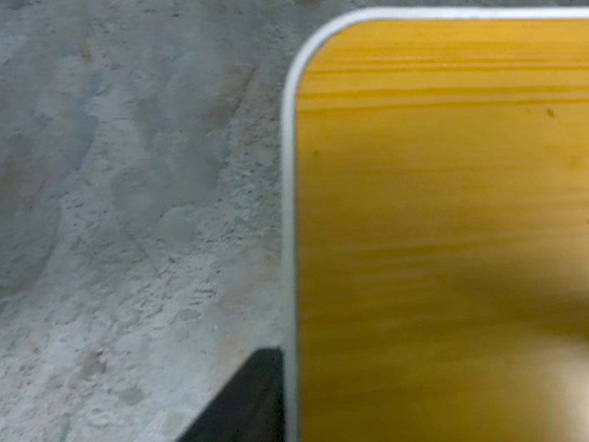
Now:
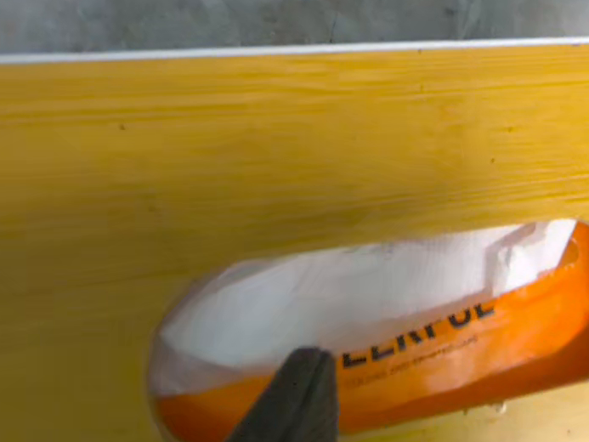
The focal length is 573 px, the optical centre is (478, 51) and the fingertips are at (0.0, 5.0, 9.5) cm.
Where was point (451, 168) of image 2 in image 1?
out of view
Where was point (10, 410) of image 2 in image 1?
out of view
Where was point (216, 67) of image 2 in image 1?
out of view
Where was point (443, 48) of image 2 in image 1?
out of view
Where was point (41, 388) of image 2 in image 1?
[486, 441]
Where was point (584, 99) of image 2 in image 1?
out of view
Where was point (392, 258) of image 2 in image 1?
out of view
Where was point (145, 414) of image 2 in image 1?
out of view
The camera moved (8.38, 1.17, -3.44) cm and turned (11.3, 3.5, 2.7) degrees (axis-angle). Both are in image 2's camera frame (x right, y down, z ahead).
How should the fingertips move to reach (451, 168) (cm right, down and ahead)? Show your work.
Same point in image 1: out of view, so can't triangulate
Depth ≈ 14.5 cm
Right of the camera ≈ -0.7 cm
Down from the camera ≈ 2.8 cm
From the fingertips = (right, down, depth) − fingertips = (-0.7, 2.8, 14.5) − (0.0, 5.0, 9.5) = (-0.7, -2.2, 5.0) cm
Between the fingers? no
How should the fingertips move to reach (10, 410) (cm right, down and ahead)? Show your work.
Same point in image 1: out of view, so can't triangulate
Depth ≈ 10.8 cm
Right of the camera ≈ -8.9 cm
Down from the camera ≈ 6.4 cm
From the fingertips = (right, down, depth) − fingertips = (-8.9, 6.4, 10.8) − (0.0, 5.0, 9.5) = (-8.9, 1.4, 1.3) cm
Between the fingers? no
